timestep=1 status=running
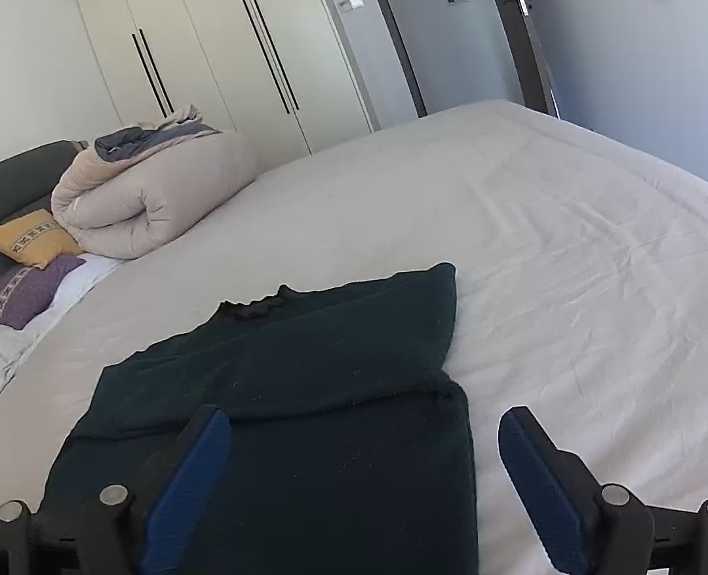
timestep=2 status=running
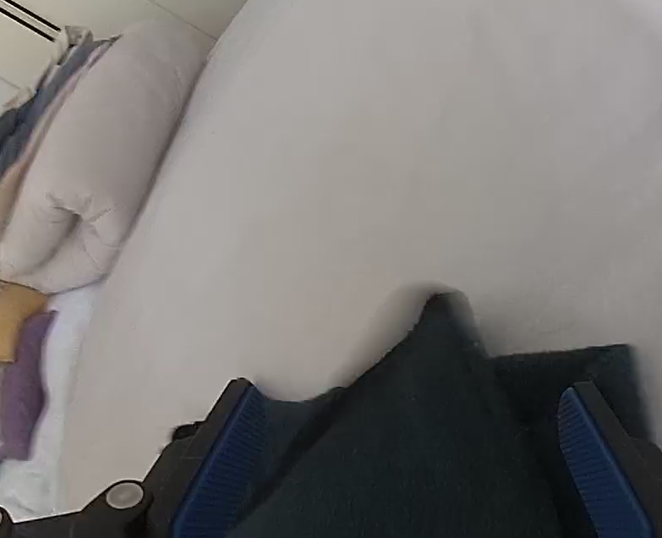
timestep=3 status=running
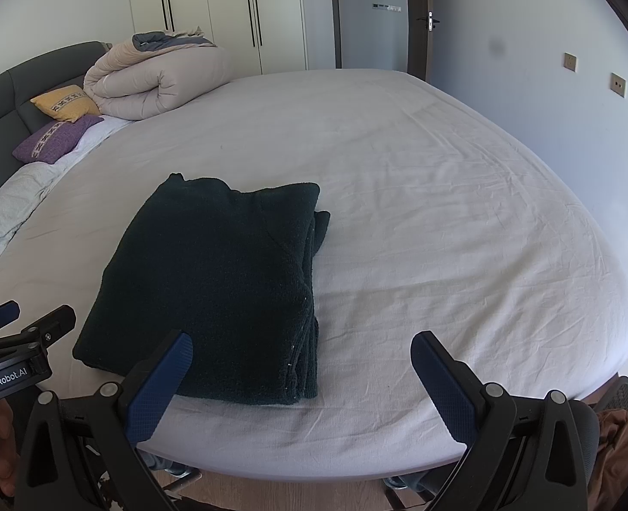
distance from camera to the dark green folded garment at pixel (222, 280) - 0.8 ft
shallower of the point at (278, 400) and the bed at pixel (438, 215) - the point at (278, 400)
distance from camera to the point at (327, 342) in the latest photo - 0.8 ft
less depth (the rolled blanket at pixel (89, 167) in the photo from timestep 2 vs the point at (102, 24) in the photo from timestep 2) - the rolled blanket at pixel (89, 167) in the photo from timestep 2
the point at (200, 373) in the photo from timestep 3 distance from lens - 0.6 ft
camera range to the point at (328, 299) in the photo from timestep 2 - 1.0 ft
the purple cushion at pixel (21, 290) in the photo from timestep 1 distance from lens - 3.6 ft
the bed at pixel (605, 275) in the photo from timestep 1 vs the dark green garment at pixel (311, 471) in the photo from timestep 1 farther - the bed
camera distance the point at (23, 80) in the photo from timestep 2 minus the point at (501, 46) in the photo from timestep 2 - 6.5 ft
